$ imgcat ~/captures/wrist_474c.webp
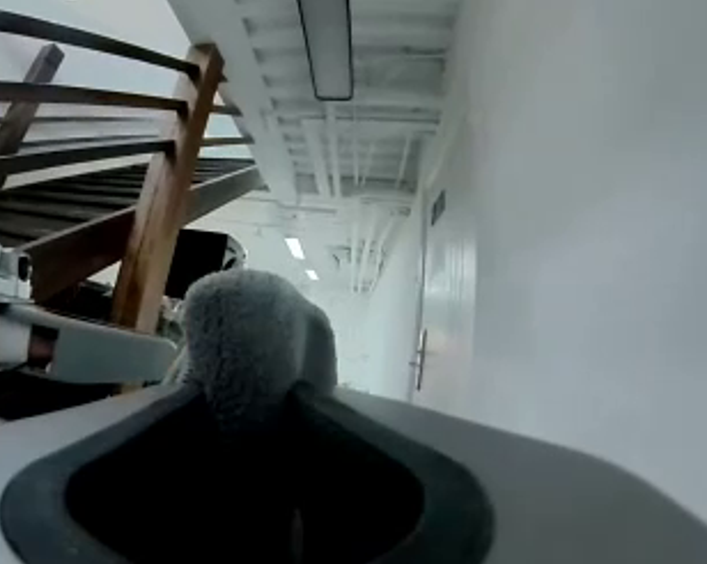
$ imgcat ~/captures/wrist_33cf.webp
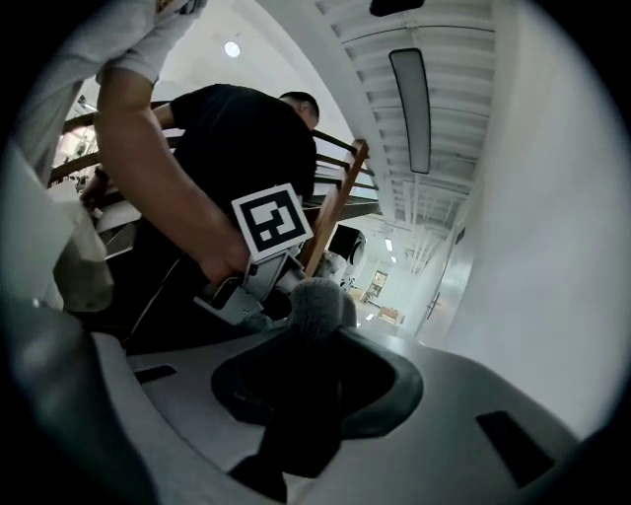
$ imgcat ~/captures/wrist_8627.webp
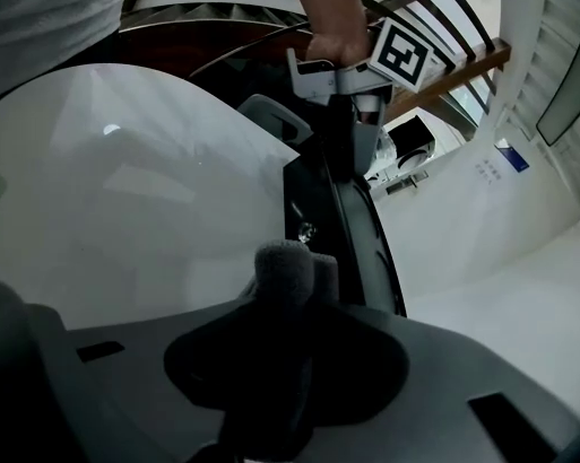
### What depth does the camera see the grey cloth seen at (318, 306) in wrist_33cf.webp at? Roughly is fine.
0.1 meters

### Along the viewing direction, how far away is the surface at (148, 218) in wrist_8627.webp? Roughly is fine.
0.1 meters

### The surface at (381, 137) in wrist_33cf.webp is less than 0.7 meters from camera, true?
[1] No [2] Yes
[1]

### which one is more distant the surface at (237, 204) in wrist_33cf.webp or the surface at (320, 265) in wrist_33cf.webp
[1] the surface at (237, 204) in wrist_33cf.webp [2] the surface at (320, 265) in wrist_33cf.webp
[2]

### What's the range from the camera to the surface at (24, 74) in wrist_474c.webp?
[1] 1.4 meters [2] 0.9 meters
[1]

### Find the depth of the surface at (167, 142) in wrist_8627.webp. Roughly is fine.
0.1 meters

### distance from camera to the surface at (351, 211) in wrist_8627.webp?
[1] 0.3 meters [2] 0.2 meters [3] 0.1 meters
[2]

